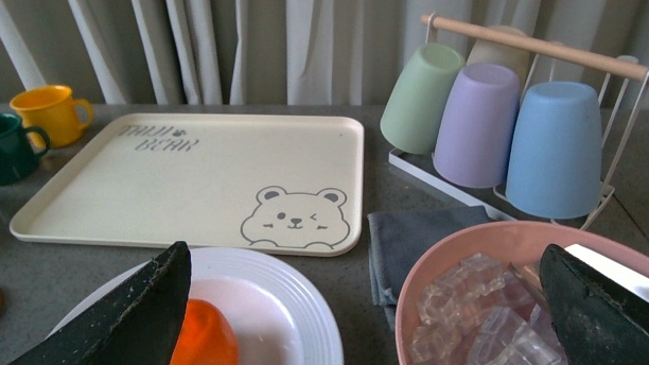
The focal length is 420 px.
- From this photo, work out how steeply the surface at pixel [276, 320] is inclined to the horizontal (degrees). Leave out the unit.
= 43
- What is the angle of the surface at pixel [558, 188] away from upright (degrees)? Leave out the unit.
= 9
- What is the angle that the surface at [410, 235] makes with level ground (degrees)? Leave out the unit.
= 2
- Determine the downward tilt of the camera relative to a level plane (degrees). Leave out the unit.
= 37
